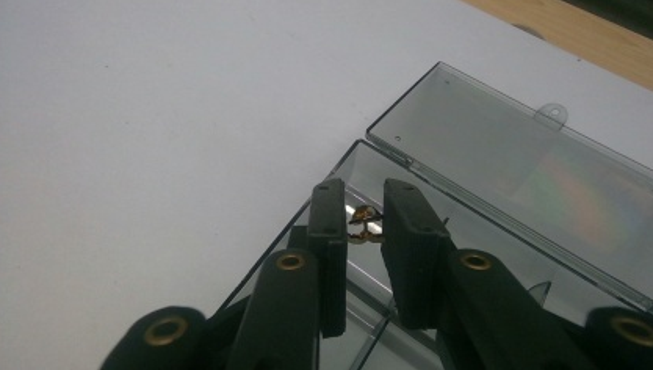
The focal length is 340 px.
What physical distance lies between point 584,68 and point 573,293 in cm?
20.0

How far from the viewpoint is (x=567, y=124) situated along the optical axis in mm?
243

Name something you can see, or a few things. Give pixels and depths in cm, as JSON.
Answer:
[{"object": "open box", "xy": [497, 177], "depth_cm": 22.1}]

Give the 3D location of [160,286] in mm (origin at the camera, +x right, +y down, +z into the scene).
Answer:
(-90, 55, 184)

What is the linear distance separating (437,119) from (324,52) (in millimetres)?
102

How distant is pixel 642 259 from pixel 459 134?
0.13 meters

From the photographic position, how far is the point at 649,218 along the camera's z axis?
0.21m

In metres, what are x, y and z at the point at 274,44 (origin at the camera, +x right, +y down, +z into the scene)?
(-0.041, -0.111, 0.268)

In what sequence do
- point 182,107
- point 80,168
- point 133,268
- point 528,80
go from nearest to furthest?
point 133,268 → point 80,168 → point 182,107 → point 528,80

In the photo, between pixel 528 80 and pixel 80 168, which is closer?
pixel 80 168

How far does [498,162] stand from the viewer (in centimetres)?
22.7

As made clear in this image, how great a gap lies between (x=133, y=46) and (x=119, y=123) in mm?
73

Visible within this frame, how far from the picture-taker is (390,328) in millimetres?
175

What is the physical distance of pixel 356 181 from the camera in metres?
0.21

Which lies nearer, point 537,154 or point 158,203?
point 158,203

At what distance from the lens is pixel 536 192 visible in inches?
8.59

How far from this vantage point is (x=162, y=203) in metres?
0.20

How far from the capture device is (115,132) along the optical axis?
8.90 inches
